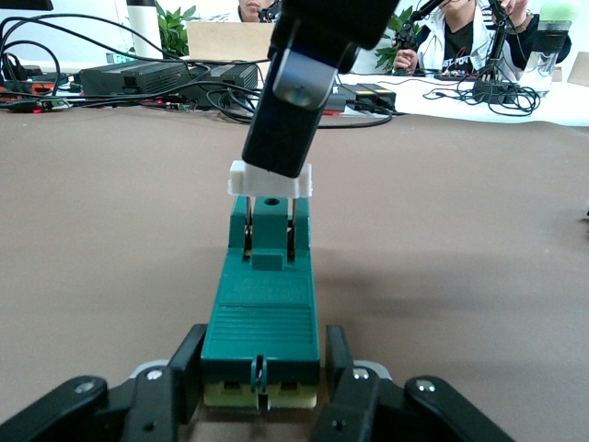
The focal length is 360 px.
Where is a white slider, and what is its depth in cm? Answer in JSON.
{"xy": [250, 180], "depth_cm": 16.8}
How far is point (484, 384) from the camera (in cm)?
15.4
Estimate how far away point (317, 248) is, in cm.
24.7
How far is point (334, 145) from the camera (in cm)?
45.3
